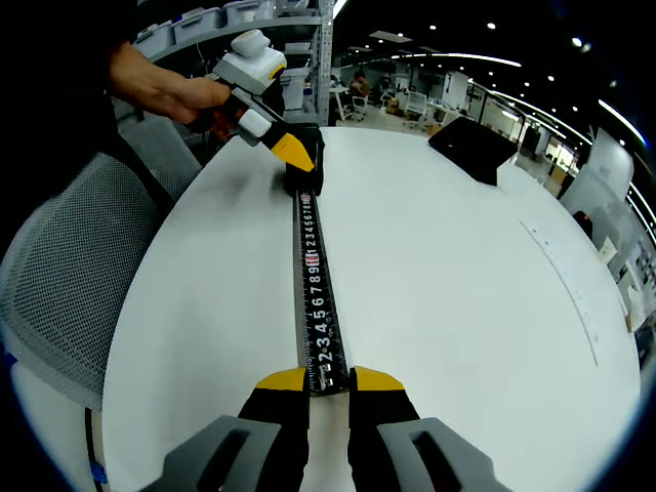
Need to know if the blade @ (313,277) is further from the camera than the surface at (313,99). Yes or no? No.
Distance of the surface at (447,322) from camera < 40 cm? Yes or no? Yes.
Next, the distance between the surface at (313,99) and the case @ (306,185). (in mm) 1264 mm.
